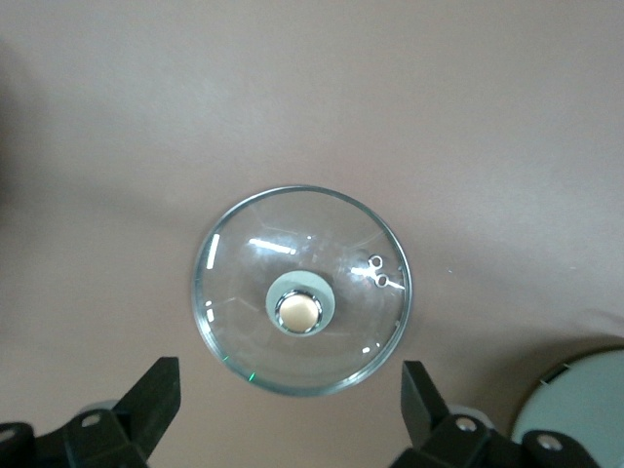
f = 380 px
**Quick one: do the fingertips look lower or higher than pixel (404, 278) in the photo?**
Lower.

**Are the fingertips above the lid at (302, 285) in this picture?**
No.

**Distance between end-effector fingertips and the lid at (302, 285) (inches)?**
8.3 in.

